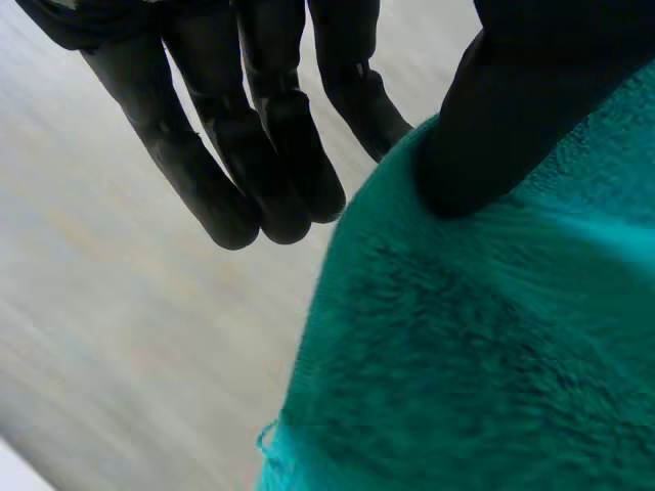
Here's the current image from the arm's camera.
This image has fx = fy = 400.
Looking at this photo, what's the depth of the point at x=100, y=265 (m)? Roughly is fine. Estimated at 0.51 metres.
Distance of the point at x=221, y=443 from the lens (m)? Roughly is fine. I'd say 0.53 metres.
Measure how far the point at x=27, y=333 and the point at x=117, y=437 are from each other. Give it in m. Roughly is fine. It's about 0.17 metres.
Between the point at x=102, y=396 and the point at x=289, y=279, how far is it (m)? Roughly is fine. Best guess: 0.28 metres.
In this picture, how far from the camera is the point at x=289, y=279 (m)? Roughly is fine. That's 0.55 metres.
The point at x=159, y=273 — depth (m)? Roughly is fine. I'd estimate 0.53 metres.
